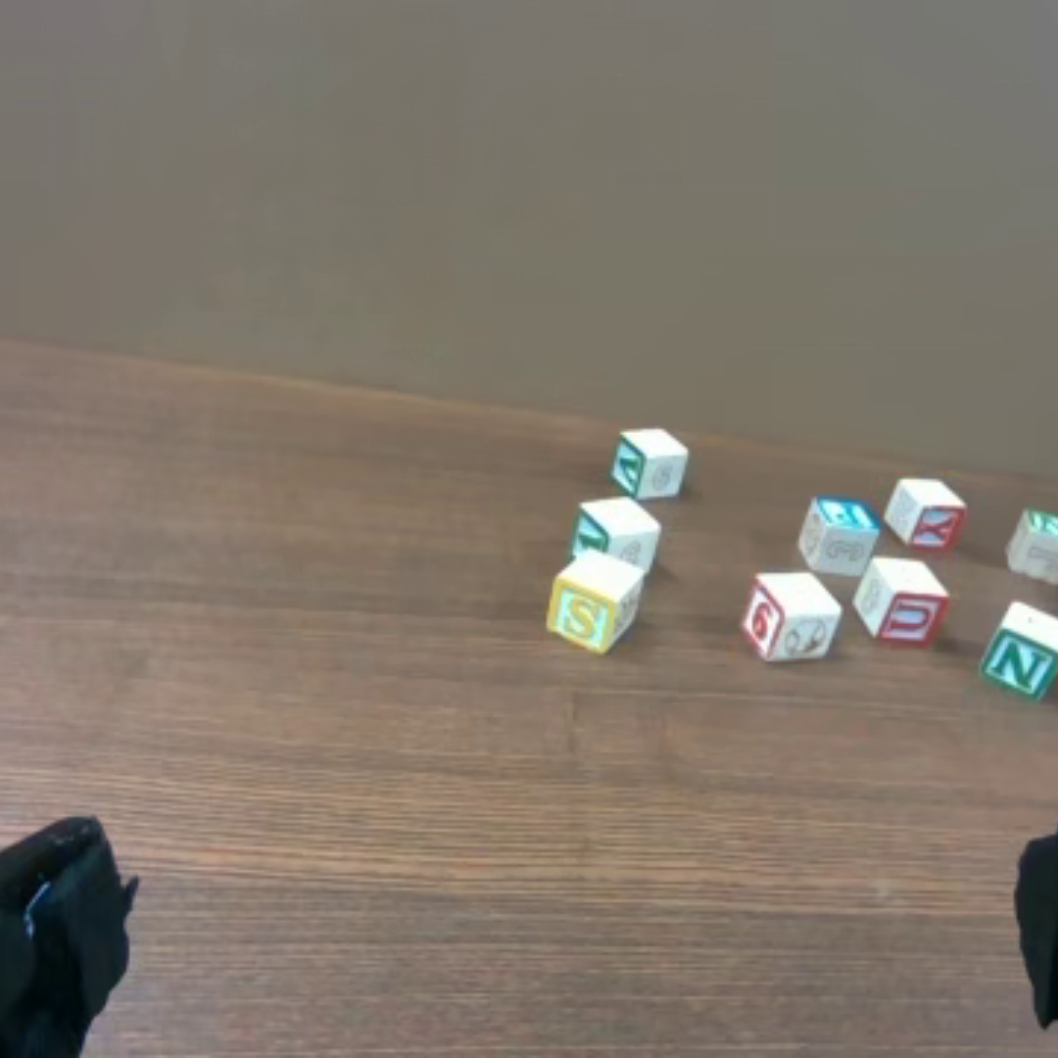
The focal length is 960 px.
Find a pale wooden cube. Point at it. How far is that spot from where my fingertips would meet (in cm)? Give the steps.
Where the fingertips would meet: at (579, 870), depth ≈ 9.5 cm
Pale wooden cube: at (792, 618), depth ≈ 41.7 cm
Ahead = object depth − fingertip depth = 41.7 − 9.5 = 32.2 cm
Right of the fingertips ≈ 8.9 cm
Down from the fingertips ≈ 0.4 cm
Distance = √(ahead² + right² + down²) = √(32.2² + 8.9² + 0.4²) = 33.4 cm
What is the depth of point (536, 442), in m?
0.581
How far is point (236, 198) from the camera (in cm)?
54.5
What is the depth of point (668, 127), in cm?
54.7
